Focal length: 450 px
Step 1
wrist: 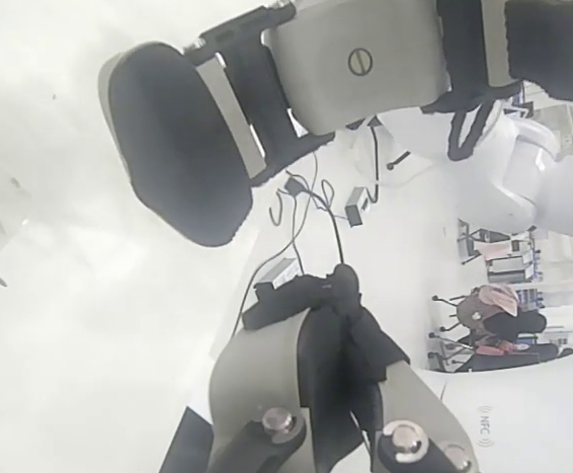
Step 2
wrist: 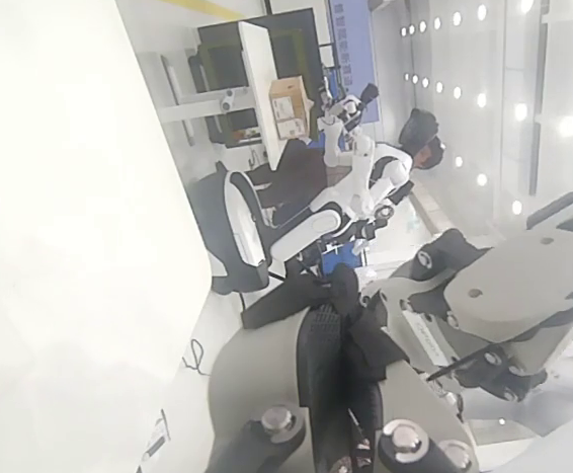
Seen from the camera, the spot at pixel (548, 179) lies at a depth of 534.6 cm.
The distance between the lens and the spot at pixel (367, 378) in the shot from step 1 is 10.2 cm.
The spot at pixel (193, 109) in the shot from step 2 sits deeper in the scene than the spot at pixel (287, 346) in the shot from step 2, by 219.2 cm.
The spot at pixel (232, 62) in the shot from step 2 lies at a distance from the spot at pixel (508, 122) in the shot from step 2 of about 438.9 cm.
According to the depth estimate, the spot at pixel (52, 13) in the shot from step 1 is 39.3 cm from the camera.
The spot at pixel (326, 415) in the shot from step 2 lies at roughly 10.9 cm from the camera.
